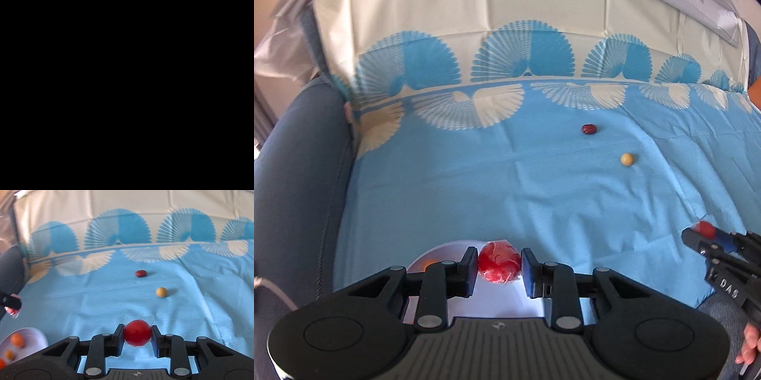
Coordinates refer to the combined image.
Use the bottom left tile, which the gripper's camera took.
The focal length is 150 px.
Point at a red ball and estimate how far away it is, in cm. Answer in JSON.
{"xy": [138, 333], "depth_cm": 12.3}
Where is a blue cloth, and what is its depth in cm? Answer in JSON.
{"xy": [219, 309], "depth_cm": 30.1}
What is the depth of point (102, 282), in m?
0.45
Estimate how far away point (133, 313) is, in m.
0.34
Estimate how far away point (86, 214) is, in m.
0.51
